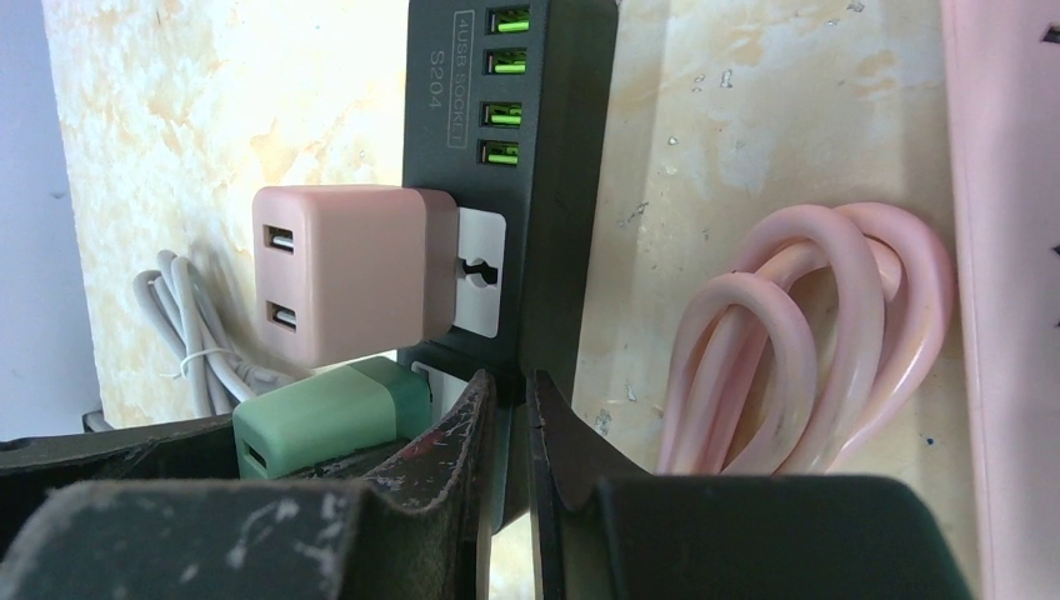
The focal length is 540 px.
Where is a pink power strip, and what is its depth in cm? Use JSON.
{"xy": [1003, 34], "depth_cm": 7.9}
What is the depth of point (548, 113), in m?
0.130
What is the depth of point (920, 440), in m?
0.118
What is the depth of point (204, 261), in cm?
31.6
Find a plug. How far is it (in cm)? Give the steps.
Position in the image: (355, 243)
Edges: (255, 277), (456, 273)
Size in the image = √((456 − 255)² + (277 − 273)²) = 201 px
Physical size ≈ 4.8 cm
Depth = focal length × physical size ÷ size in the image = 540 × 4.8 ÷ 201 = 12.9 cm
